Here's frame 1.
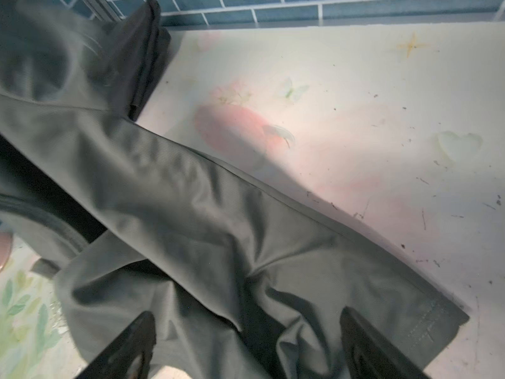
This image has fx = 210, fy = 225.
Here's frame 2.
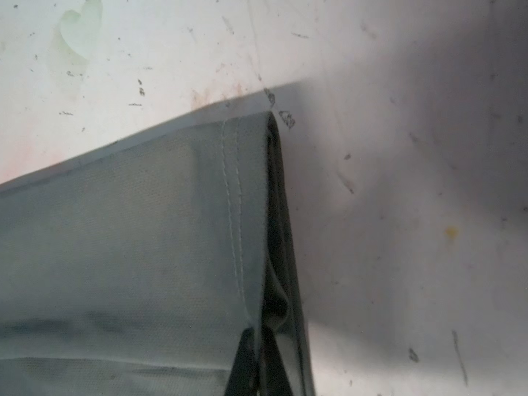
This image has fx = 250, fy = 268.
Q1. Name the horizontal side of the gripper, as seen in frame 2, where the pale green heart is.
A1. left

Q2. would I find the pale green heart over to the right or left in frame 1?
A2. right

